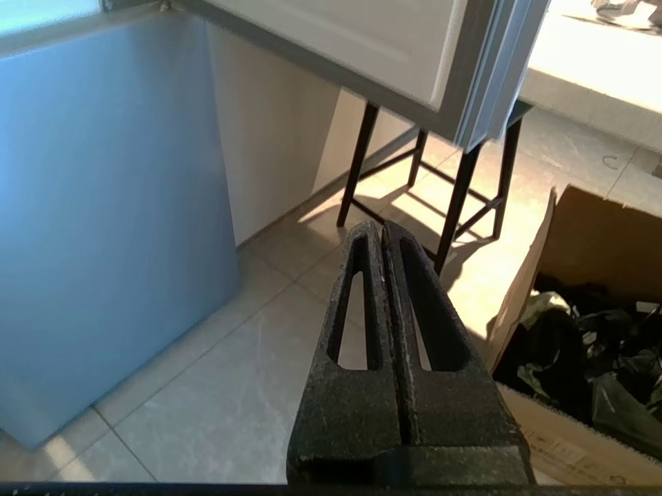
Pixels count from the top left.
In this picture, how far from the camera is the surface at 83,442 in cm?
From the lens, the surface at 83,442 is about 99.3 cm away.
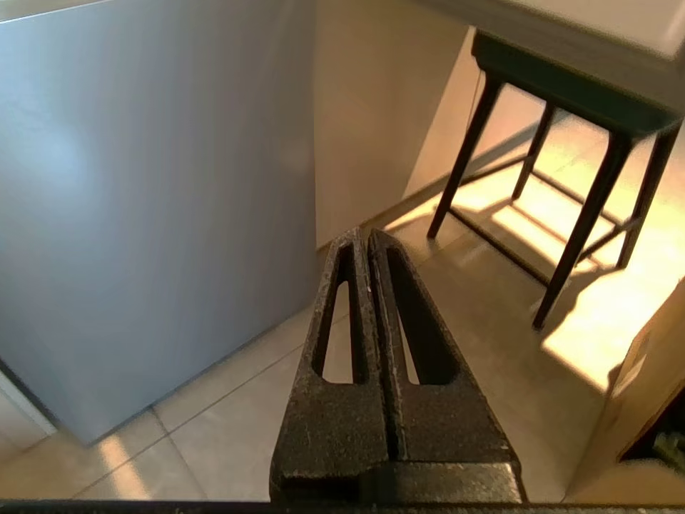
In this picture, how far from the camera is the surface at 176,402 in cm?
From the lens, the surface at 176,402 is about 99.4 cm away.
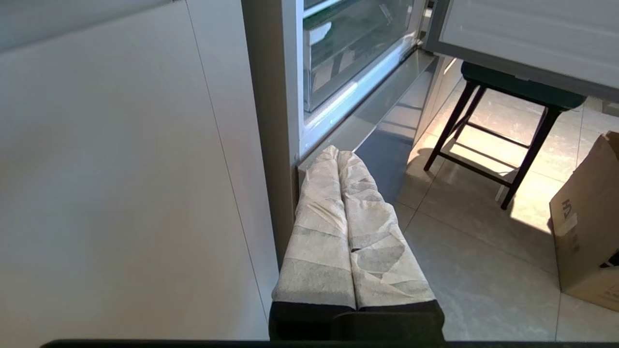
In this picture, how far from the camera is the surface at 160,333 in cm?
From the lens, the surface at 160,333 is about 42.3 cm away.
